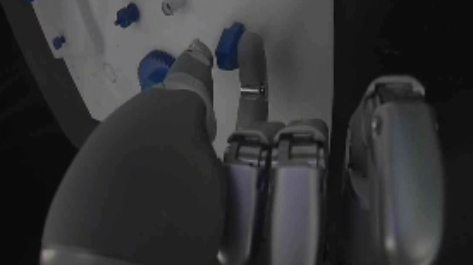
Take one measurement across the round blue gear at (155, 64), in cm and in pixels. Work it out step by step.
Real size ≈ 3.7 cm
Edges: (141, 87), (164, 51)
Apparent size = √((164 − 141)² + (87 − 51)²) = 43 px
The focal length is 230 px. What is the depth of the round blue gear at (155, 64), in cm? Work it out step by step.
Depth = focal length × real size / apparent size = 230 × 3.7 / 43 = 19.8 cm
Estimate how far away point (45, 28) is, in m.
0.293
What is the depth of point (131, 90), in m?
0.264
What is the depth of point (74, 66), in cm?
33.1
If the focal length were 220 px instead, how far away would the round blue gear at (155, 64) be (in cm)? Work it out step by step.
Depth = focal length × real size / apparent size = 220 × 3.7 / 43 = 18.9 cm
